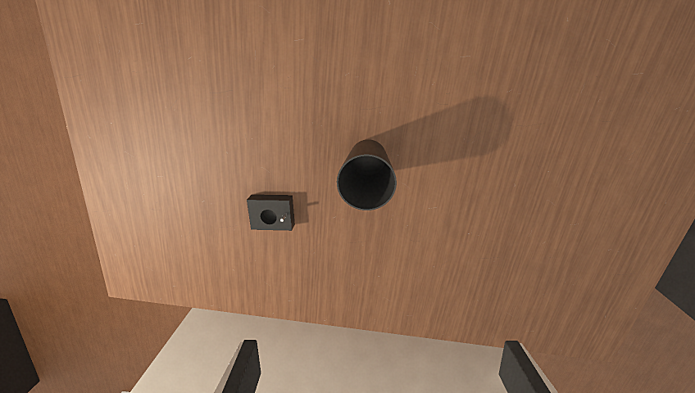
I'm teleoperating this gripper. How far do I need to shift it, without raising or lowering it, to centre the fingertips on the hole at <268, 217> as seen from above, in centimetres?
19.9 cm.
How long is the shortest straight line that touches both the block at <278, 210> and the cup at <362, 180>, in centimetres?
10.5 cm.
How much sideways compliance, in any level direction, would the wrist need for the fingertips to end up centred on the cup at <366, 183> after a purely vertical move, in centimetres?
2.5 cm.
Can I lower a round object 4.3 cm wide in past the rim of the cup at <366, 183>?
Yep.
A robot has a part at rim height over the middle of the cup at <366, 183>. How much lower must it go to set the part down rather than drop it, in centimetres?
10.2 cm.
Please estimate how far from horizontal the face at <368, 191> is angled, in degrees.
86°.
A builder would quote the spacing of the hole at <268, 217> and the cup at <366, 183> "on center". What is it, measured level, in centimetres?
17.8 cm.
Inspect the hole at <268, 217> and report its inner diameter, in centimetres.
2.6 cm.
